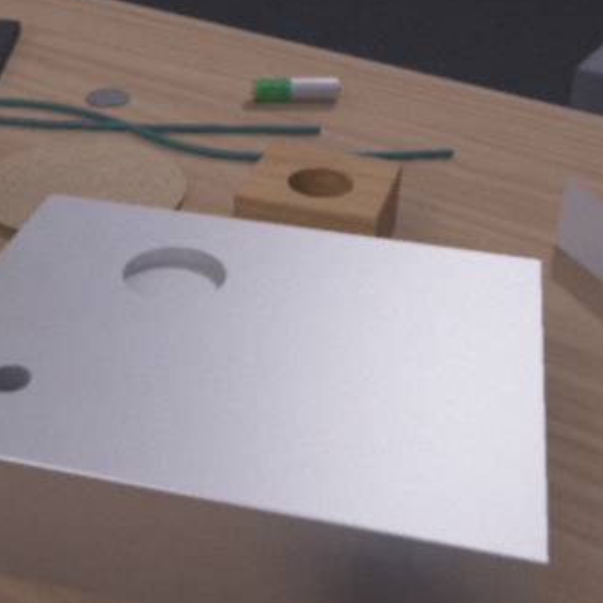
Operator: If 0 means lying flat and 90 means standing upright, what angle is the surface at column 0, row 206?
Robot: 0°
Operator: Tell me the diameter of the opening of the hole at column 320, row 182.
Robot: 3 centimetres
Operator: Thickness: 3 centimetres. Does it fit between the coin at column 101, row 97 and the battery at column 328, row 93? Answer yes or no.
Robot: yes
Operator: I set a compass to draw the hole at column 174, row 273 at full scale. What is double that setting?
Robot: 4 centimetres
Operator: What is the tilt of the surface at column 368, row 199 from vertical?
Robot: 90°
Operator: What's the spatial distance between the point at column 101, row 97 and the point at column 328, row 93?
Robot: 13 centimetres
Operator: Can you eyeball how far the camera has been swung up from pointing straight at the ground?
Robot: 57°
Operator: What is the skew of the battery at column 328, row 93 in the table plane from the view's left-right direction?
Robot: 6°
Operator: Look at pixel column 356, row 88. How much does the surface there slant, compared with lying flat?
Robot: 0°
